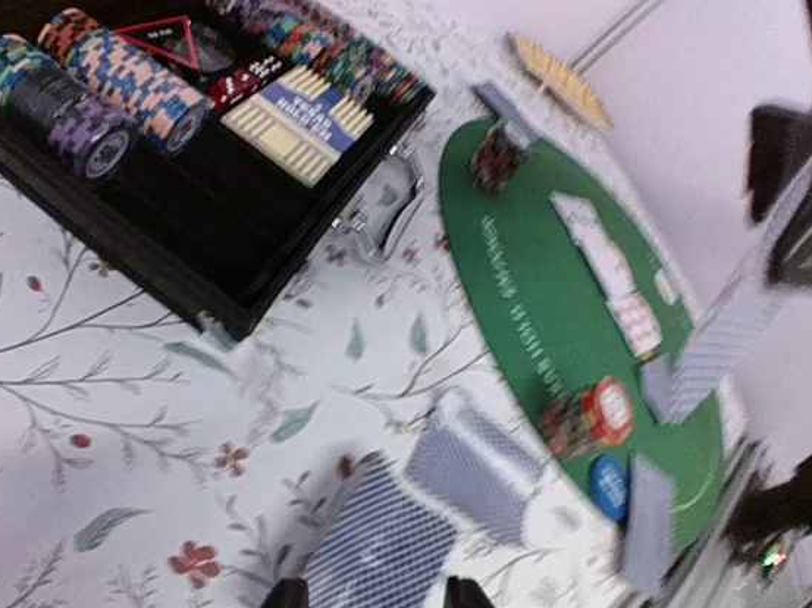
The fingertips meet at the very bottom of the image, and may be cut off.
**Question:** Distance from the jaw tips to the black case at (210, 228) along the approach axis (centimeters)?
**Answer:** 16.6

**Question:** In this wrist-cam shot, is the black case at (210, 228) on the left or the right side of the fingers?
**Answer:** left

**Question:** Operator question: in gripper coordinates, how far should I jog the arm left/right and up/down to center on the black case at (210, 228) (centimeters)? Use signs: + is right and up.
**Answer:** -7.9, 4.1

